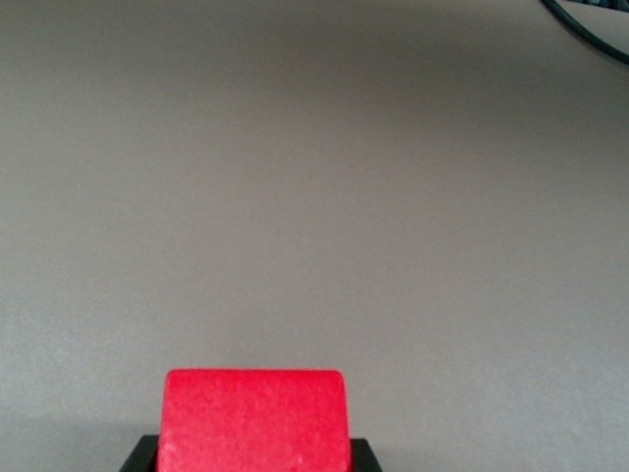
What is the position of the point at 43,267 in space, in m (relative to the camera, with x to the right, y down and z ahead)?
(-0.131, 0.015, 0.249)

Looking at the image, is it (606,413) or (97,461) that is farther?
(606,413)

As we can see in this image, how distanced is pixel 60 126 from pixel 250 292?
0.447ft

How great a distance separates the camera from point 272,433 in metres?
0.136

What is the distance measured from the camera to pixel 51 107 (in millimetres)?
283

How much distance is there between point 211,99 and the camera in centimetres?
29.9

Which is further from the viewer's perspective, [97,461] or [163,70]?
[163,70]

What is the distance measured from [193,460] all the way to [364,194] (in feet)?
0.608

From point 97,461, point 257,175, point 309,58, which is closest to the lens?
point 97,461

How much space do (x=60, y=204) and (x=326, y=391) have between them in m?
0.186

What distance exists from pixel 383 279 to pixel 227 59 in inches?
6.13

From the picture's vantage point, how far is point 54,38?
0.301 m

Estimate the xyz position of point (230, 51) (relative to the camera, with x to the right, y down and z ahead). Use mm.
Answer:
(-49, -107, 314)

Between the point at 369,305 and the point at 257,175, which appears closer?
the point at 369,305

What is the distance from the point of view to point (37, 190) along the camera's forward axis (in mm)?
264

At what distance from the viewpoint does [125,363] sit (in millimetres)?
237

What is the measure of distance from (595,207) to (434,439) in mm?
164

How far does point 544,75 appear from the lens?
337mm

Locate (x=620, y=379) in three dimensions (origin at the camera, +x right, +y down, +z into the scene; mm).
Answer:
(154, 73, 266)

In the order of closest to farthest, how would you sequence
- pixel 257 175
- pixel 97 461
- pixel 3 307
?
pixel 97 461 → pixel 3 307 → pixel 257 175

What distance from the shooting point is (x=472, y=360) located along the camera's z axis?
26.0 cm

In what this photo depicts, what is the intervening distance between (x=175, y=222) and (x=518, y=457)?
7.93 inches

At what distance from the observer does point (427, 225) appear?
0.939 ft
